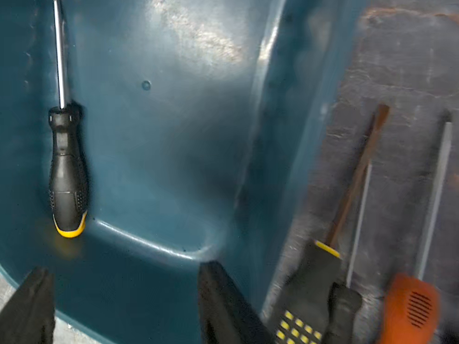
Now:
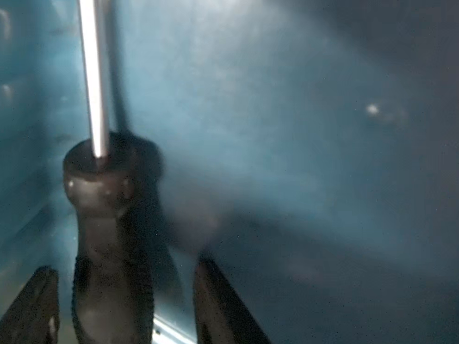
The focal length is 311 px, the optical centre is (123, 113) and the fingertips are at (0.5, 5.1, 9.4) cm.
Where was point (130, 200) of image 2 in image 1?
[73, 123]
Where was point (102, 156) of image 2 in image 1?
[63, 108]
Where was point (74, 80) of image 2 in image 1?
[54, 82]
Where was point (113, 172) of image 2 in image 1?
[66, 112]
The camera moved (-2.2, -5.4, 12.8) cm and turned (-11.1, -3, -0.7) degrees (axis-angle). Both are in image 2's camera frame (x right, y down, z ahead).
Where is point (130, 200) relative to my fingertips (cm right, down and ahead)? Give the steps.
Same point in image 1: (73, 123)
Lens distortion: small
Without the rotation = (73, 123) rotated by (11.1, 3, 0.7) degrees = (89, 62)
Parallax in y = 62 - 200 = -138 px
Pixels from centre = 62 - 113 = -51 px
Depth = (focal length * move down - pixels from centre * move ahead) / parallax = (311 * (-5.4) - (-51) * 12.8) / (-138) = (-1679.4 - (-652.8)) / (-138) = -1026.6 / (-138) = 7.4 cm
Right of the camera ≈ 0.2 cm
Down from the camera ≈ 1.9 cm
From the fingertips = (right, down, depth) - fingertips = (0.2, 1.9, 7.4) - (0.5, 5.1, 9.4) = (-0.3, -3.2, -2.0) cm
Between the fingers? no
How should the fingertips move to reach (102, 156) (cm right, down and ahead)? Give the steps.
Same point in image 1: (63, 108)
Lens distortion: small
Without the rotation = (63, 108) rotated by (11.1, 3, 0.7) degrees = (79, 46)
Parallax in y = 46 - 156 = -110 px
Pixels from centre = 46 - 113 = -67 px
Depth = (focal length * move down - pixels from centre * move ahead) / parallax = (311 * (-5.4) - (-67) * 12.8) / (-110) = (-1679.4 - (-857.6)) / (-110) = -821.8 / (-110) = 7.5 cm
Right of the camera = (x - centre x) * depth / focal length = (102 - 123) * 7.5 / 311 = -0.5 cm
Down from the camera = (y - centre y) * depth / focal length = (156 - 113) * 7.5 / 311 = 1.0 cm
From the fingertips = (right, down, depth) - fingertips = (-0.5, 1.0, 7.5) - (0.5, 5.1, 9.4) = (-1.0, -4.1, -1.9) cm
Between the fingers? no
